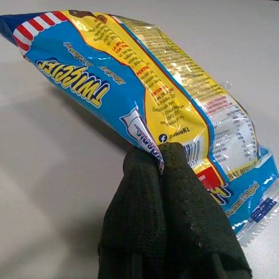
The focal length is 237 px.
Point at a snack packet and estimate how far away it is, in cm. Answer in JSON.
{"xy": [141, 99], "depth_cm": 10.2}
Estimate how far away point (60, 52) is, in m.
0.108
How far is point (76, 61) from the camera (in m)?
0.106
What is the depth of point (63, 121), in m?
0.154
